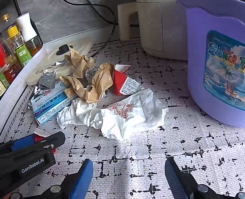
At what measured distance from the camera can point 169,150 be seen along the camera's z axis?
0.167m

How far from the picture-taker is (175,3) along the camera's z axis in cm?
21.9

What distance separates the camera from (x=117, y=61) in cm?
35.2

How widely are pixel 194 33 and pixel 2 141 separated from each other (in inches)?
15.36

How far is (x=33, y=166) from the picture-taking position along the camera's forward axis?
106 millimetres

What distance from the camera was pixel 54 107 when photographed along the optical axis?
0.797ft

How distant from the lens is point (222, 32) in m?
0.103

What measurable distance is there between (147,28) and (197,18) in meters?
0.186

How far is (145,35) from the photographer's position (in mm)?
314

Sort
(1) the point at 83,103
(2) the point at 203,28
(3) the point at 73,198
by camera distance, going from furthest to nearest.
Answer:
1. (1) the point at 83,103
2. (2) the point at 203,28
3. (3) the point at 73,198

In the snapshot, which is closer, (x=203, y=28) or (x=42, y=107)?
(x=203, y=28)

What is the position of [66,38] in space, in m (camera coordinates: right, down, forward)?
(-0.209, -0.234, 0.489)

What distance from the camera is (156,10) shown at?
245mm

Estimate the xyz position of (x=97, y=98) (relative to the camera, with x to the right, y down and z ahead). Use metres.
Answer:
(-0.039, -0.001, 0.228)

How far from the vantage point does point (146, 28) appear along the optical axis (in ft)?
0.976

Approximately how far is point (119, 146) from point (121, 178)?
1.71 inches

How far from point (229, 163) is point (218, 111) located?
0.070m

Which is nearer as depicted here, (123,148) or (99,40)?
(123,148)

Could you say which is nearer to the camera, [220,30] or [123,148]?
[220,30]

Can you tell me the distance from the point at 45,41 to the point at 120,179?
1.869 feet

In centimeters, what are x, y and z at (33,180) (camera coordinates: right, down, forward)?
(-13.4, 11.3, 16.2)

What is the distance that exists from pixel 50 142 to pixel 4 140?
18.9cm

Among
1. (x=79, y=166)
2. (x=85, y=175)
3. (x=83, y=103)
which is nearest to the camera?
(x=85, y=175)
